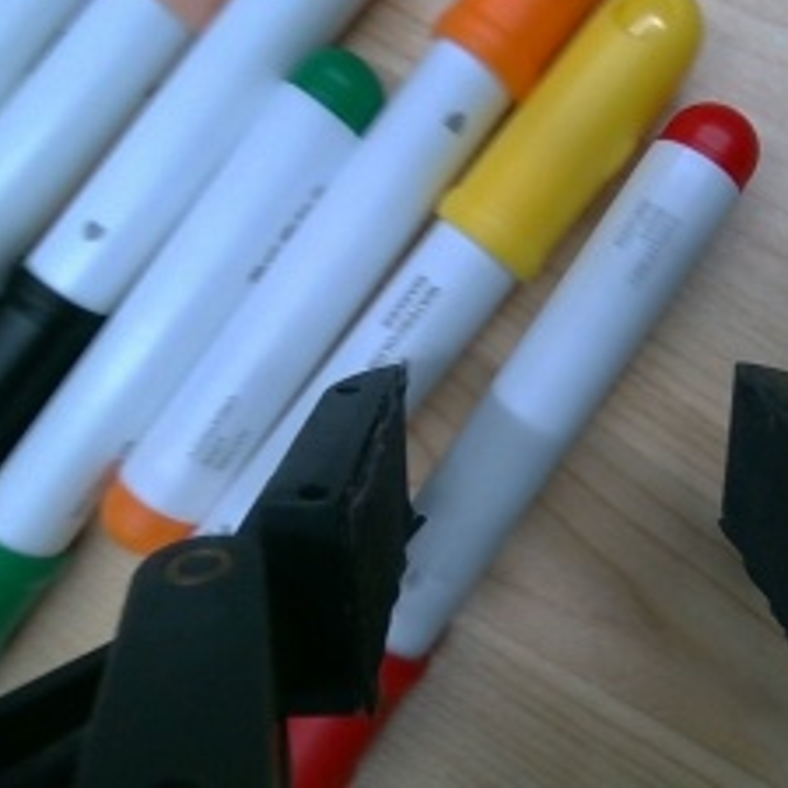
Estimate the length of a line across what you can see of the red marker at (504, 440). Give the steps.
Physical span: about 1.4 cm
Edge pixels: (471, 418), (553, 472)
Apparent span = sqrt((553 - 471)^2 + (472 - 418)^2) = 98 px
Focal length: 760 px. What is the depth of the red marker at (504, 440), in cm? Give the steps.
Depth = focal length * physical span / apparent span = 760 * 1.4 / 98 = 10.9 cm
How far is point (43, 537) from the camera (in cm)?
11.5
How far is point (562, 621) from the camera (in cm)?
11.8
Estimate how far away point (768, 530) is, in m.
0.085
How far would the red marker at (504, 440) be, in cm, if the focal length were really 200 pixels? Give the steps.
Depth = focal length * physical span / apparent span = 200 * 1.4 / 98 = 2.9 cm
